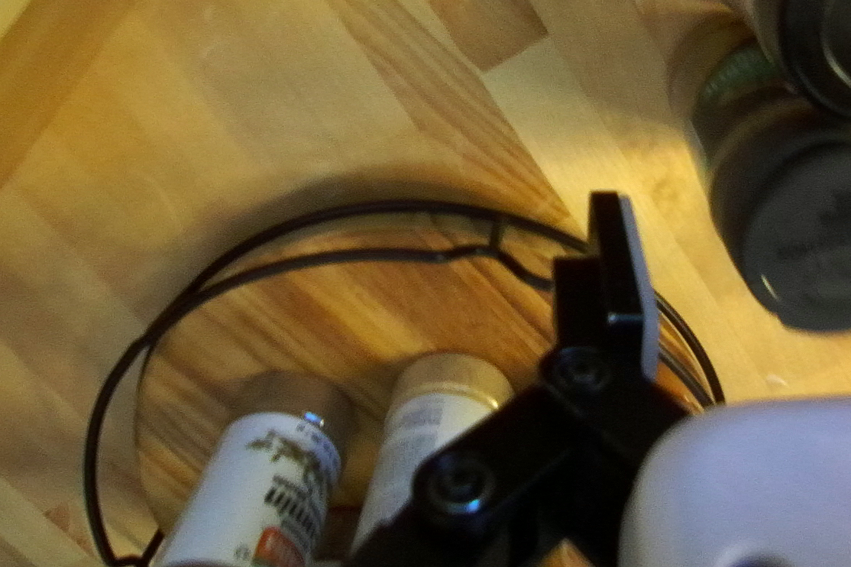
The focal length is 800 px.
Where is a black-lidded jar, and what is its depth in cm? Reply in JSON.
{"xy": [823, 210], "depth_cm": 16.4}
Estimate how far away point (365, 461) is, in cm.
30.6
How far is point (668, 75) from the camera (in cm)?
26.8
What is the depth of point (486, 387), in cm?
27.7
